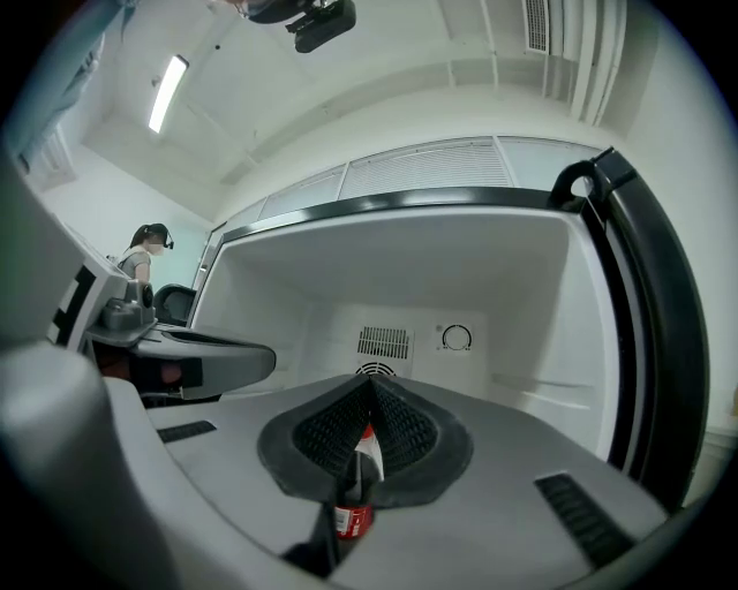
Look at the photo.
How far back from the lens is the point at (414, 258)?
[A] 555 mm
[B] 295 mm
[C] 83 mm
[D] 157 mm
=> D
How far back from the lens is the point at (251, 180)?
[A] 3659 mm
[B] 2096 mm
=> B
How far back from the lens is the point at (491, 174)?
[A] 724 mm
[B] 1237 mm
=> A
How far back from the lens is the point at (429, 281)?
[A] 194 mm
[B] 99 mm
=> A
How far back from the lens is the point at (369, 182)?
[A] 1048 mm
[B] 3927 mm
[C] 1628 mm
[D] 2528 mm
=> A
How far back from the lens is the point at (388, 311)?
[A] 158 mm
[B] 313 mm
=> B
